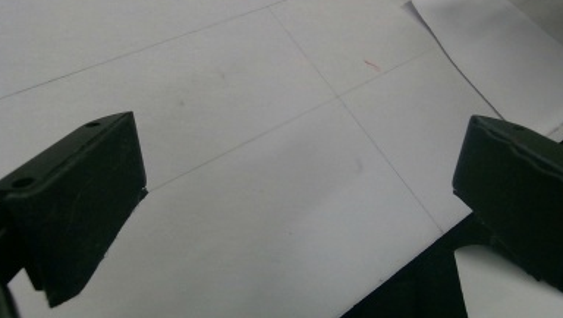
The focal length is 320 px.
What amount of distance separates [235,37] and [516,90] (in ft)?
0.709

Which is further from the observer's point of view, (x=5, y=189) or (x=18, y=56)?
(x=18, y=56)

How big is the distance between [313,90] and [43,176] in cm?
17.8

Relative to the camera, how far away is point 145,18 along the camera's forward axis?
0.711ft

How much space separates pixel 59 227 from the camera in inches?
2.38

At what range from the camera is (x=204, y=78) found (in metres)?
0.205

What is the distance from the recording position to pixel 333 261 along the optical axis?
172 millimetres

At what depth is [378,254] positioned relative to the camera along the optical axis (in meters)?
0.178

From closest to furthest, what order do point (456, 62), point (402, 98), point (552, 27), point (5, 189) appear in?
1. point (5, 189)
2. point (402, 98)
3. point (456, 62)
4. point (552, 27)

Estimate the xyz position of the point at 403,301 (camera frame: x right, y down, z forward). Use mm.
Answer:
(67, 77, 174)

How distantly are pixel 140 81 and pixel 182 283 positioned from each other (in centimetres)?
12.4

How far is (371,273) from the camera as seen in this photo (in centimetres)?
17.3

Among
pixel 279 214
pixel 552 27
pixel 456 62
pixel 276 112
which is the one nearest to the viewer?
pixel 279 214

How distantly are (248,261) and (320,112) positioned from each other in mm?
104

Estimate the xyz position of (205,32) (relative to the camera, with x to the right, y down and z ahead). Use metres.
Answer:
(-0.053, -0.088, 0.220)

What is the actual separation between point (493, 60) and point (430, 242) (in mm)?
165

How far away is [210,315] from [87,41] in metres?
0.183

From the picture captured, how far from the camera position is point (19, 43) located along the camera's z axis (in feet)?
0.634

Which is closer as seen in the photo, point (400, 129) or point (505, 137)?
point (505, 137)

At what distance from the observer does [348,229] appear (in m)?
0.181

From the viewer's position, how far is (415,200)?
19.5cm

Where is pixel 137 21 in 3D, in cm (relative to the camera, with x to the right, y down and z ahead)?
(-9.9, -9.5, 21.5)

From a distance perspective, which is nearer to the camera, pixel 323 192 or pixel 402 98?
pixel 323 192
